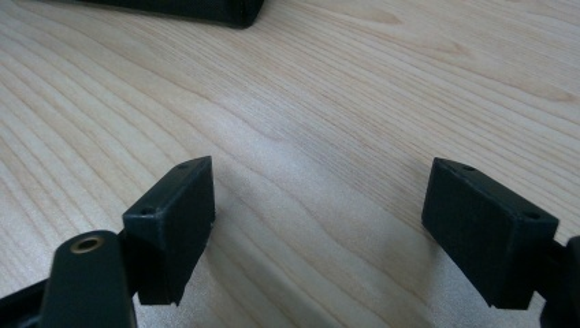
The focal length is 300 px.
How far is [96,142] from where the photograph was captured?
118 millimetres

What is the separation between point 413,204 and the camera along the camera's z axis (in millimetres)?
106

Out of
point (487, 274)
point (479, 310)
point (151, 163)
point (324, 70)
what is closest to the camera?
point (487, 274)

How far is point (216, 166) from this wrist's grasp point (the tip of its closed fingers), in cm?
3.7

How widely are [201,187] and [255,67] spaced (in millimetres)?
77

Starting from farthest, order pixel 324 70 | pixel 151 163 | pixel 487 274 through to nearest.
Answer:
pixel 324 70, pixel 151 163, pixel 487 274

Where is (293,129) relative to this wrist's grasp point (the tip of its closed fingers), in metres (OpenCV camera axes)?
(-0.007, -0.021, 0.009)

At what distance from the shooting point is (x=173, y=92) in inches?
5.14

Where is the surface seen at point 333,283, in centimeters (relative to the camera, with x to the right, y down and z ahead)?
(1.4, 3.8, 9.3)

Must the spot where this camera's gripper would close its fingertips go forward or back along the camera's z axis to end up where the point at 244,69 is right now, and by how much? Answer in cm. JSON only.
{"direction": "forward", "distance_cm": 2.5}

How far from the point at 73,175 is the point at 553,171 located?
0.181 meters

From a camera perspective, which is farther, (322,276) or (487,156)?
(487,156)

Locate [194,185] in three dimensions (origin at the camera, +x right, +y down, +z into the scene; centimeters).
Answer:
(-2.5, 0.6, 7.7)

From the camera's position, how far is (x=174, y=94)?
130mm

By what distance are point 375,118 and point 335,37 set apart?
0.051 metres

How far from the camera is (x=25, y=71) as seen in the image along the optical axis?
13.7cm

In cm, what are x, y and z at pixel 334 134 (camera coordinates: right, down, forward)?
(1.8, -1.2, 12.0)

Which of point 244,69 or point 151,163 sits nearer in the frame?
point 151,163

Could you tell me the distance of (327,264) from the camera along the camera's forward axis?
96 millimetres

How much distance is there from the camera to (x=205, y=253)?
0.098 meters

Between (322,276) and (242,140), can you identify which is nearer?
(322,276)

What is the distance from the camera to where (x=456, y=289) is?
0.092 meters

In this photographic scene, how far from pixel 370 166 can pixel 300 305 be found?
55 millimetres

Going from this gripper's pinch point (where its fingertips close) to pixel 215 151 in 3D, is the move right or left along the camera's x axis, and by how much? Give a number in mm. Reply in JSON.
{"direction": "left", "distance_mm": 38}

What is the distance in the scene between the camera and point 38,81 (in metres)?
0.134

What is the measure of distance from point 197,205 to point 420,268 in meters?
0.072

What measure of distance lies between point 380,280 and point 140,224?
72 millimetres
